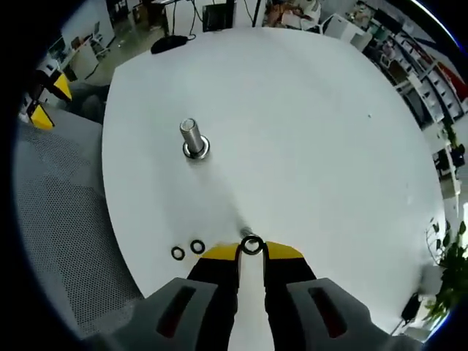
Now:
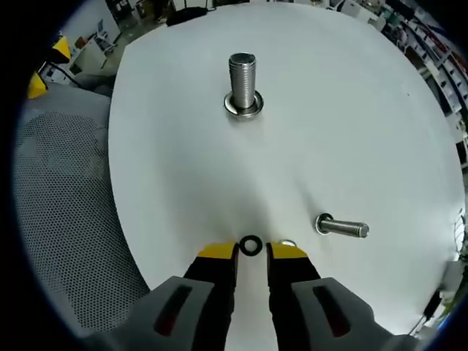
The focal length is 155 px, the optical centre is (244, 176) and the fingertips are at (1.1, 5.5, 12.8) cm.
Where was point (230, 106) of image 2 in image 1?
[186, 150]
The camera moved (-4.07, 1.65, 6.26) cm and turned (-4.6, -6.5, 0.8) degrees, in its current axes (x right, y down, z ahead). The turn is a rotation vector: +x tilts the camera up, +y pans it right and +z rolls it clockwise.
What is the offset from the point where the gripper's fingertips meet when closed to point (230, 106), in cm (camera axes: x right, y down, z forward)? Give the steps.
Match in image 1: (186, 150)
Lens distortion: too large to triangulate
Depth by eye ~ 13.4 cm
Right of the camera ~ -1.3 cm
Down from the camera ~ -6.5 cm
From the fingertips = (right, down, depth) - fingertips = (-1.3, -6.5, 13.4) - (1.1, 5.5, 12.8) = (-2.4, -12.0, 0.6) cm
Between the fingers? no
